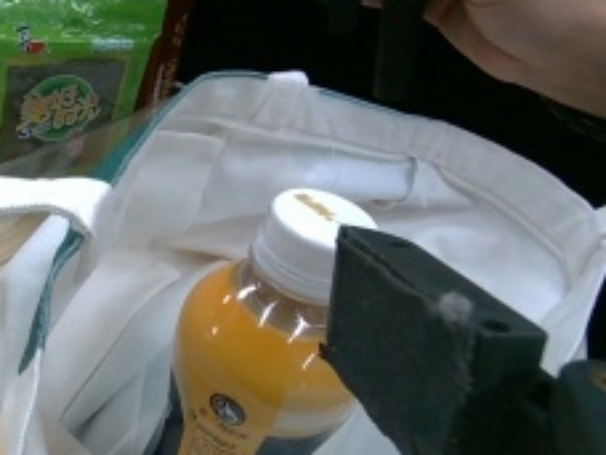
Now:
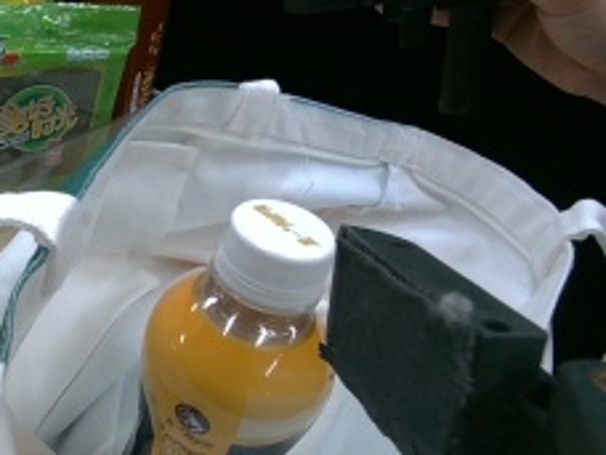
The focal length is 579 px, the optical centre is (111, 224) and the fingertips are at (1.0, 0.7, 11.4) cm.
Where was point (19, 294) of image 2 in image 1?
[56, 279]
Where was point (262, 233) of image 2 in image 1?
[304, 222]
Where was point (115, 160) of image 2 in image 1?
[147, 148]
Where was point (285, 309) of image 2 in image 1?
[323, 300]
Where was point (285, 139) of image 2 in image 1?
[312, 132]
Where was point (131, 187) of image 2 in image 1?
[157, 177]
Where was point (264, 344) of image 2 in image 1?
[301, 335]
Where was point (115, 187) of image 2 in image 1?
[143, 176]
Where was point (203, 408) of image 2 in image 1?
[239, 398]
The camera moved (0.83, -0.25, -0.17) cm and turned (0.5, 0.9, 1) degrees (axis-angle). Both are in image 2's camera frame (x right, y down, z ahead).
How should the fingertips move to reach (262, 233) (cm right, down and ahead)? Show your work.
Match in image 1: (304, 222)
Lens distortion: small
Without the rotation = (304, 222) rotated by (-0.5, -0.9, -1) degrees = (294, 224)
Disparity in x = 294 - 262 = 32 px
Pixels from centre = 294 - 111 = 183 px
Depth = (focal length × move right - pixels from centre × move ahead) / disparity = (579 × 0.83 - 183 × (-0.17)) / 32 = (480.57 - (-31.11)) / 32 = 511.68 / 32 = 16.0 cm
Right of the camera = (x - centre x) × depth / focal length = (262 - 111) × 16.0 / 579 = 4.2 cm
Down from the camera = (y - centre y) × depth / focal length = (233 - 224) × 16.0 / 579 = 0.2 cm
From the fingertips = (right, down, depth) - fingertips = (4.2, 0.2, 16.0) - (1.0, 0.7, 11.4) = (3.2, -0.5, 4.6) cm
Between the fingers? no
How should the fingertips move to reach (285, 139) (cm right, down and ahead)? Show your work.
Match in image 1: (312, 132)
Lens distortion: small
Without the rotation = (312, 132) rotated by (-0.5, -0.9, -1) degrees = (300, 134)
Disparity in x = 300 - 285 = 15 px
Pixels from centre = 300 - 111 = 189 px
Depth = (focal length × move right - pixels from centre × move ahead) / disparity = (579 × 0.83 - 189 × (-0.17)) / 15 = (480.57 - (-32.13)) / 15 = 512.7 / 15 = 34.2 cm
Right of the camera = (x - centre x) × depth / focal length = (285 - 111) × 34.2 / 579 = 10.3 cm
Down from the camera = (y - centre y) × depth / focal length = (139 - 224) × 34.2 / 579 = -5.0 cm
From the fingertips = (right, down, depth) - fingertips = (10.3, -5.0, 34.2) - (1.0, 0.7, 11.4) = (9.3, -5.7, 22.8) cm
Between the fingers? no
